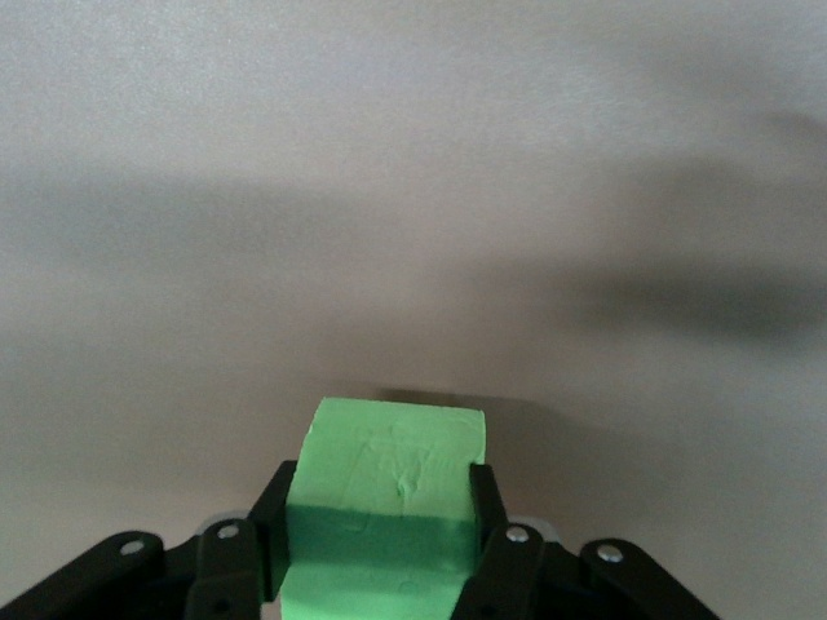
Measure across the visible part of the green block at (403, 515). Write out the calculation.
Real size: about 4.8 cm
Opposite edges: (287, 507), (474, 521)
Size in the image = sqrt((474 - 287)^2 + (521 - 507)^2) = 188 px
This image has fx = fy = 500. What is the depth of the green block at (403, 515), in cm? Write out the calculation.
Distance = focal length * real size / size in the image = 500 * 4.8 / 188 = 12.8 cm
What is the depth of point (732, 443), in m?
0.21
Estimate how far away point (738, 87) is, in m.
0.17
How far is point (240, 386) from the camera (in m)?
0.21
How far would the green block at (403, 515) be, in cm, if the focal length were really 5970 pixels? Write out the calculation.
Distance = focal length * real size / size in the image = 5970 * 4.8 / 188 = 152.4 cm
